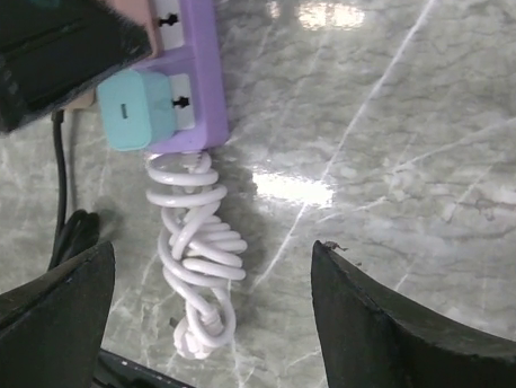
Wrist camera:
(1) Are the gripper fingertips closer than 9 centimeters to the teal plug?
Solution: no
